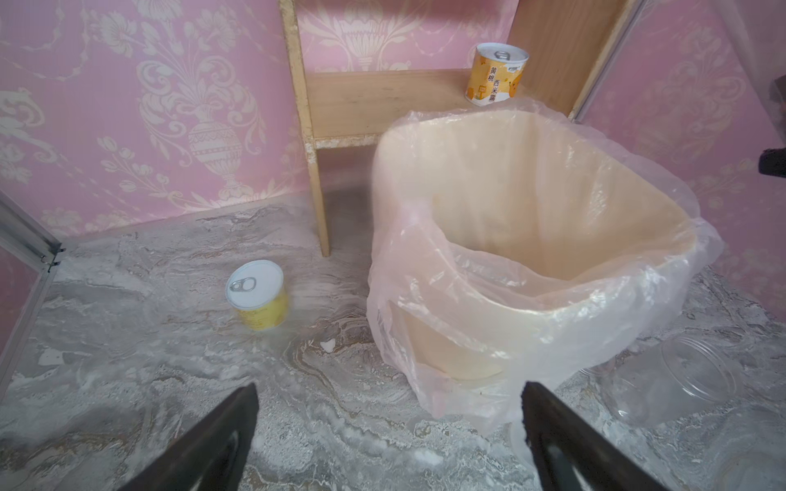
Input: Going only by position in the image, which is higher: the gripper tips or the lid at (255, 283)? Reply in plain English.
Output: The lid at (255, 283) is higher in the image.
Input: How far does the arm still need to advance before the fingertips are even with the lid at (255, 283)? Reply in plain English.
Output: The along-axis distance from the fingertips to the lid at (255, 283) works out to 0.253 meters.
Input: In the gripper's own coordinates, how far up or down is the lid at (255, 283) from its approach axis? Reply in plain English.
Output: The gripper's vertical error to the lid at (255, 283), expressed in its own frame, is 0.132 meters down.
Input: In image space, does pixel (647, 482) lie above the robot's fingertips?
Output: No.
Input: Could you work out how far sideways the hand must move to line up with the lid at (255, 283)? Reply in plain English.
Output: The lateral offset of the lid at (255, 283) from the gripper fingertips is 0.185 meters to the left.
